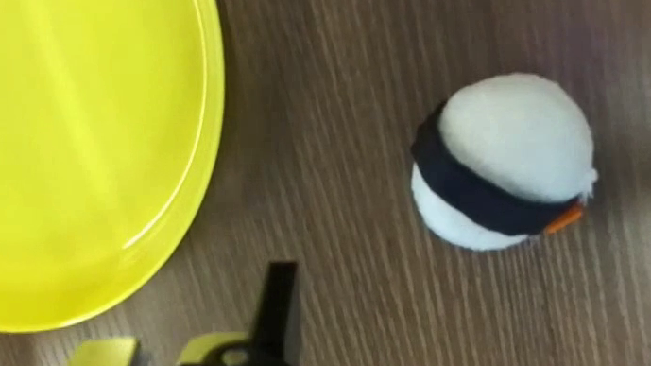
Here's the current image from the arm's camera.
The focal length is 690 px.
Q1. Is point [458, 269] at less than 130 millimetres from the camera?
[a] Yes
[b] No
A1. b

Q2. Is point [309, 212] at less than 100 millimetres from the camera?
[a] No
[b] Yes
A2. a

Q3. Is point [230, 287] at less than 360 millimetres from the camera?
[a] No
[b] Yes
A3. b

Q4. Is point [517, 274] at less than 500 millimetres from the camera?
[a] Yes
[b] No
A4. a

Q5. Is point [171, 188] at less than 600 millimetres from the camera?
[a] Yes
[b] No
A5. a

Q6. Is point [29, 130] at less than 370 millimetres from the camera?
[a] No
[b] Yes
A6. b

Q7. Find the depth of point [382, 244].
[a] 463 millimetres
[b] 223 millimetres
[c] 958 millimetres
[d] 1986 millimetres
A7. b

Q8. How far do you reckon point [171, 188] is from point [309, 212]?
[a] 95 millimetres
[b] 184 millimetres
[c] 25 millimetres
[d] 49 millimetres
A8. d

